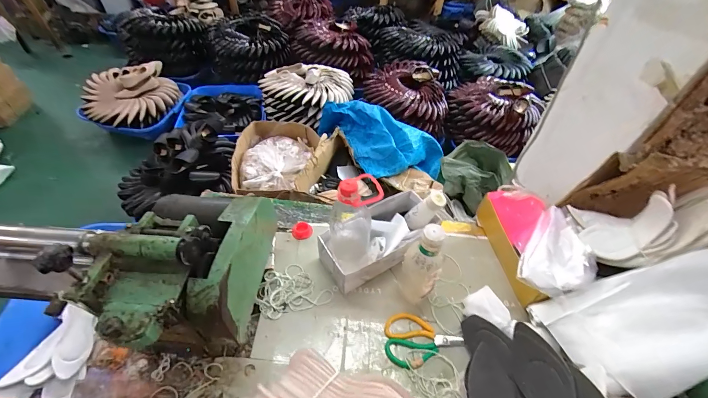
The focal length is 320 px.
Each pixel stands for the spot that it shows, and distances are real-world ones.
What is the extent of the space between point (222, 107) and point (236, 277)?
1852mm

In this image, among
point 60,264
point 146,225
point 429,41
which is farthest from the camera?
point 429,41

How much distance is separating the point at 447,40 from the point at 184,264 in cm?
212.8

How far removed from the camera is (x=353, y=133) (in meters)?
1.609

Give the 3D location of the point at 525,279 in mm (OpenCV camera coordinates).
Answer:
(348, 164, 644)

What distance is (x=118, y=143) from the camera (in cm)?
210.7

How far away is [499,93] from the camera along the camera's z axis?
1.760 meters

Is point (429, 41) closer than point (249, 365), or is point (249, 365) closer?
point (249, 365)

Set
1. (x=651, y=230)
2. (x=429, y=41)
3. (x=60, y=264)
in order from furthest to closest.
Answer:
(x=429, y=41), (x=651, y=230), (x=60, y=264)

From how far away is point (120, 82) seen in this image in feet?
6.451

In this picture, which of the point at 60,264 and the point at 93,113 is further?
the point at 93,113

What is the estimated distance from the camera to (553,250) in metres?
0.655

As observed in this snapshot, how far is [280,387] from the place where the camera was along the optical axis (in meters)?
0.530

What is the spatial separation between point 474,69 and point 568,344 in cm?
201.7

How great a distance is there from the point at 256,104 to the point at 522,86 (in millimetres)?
1596

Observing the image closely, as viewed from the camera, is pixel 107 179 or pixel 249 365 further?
pixel 107 179

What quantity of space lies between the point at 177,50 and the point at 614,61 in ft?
8.086

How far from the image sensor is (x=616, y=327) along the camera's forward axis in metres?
0.568

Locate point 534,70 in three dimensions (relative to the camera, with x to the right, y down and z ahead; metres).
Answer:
(1.230, -0.874, 2.162)

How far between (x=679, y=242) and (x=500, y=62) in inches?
76.09

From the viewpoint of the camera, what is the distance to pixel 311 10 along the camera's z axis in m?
2.399

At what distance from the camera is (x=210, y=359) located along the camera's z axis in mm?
594

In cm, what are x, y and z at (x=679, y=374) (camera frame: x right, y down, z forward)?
(51.8, 27.9, 50.4)
